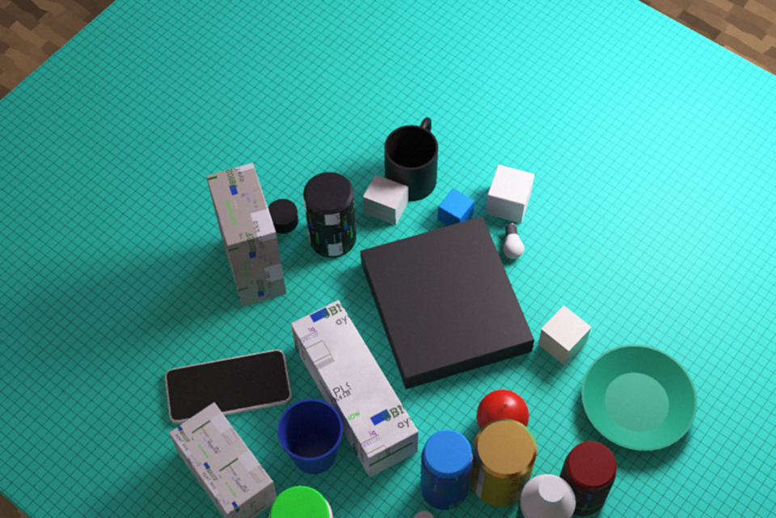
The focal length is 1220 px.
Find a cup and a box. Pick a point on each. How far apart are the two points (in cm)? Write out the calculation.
Cup: pixel (311, 435), depth: about 155.2 cm
Box: pixel (247, 234), depth: about 151.1 cm
Gap in the image plane: about 26.5 cm
Depth gap = 155.2 - 151.1 = 4.1 cm
Straight-line distance = sqrt(gap in the image plane^2 + depth gap^2) = sqrt(26.5^2 + 4.1^2) = 26.8 cm
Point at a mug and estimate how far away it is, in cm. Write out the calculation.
Location: (412, 154)
Opposite edges: (411, 125), (411, 201)
Apparent size = 201 - 125 = 76 px
Real size: about 10.6 cm
Distance = focal length * real size / apparent size = 1220 * 10.6 / 76 = 170.2 cm
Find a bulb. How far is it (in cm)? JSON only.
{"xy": [512, 243], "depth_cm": 165.9}
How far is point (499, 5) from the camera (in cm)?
190.2
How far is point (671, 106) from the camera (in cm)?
180.4
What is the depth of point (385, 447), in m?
1.473
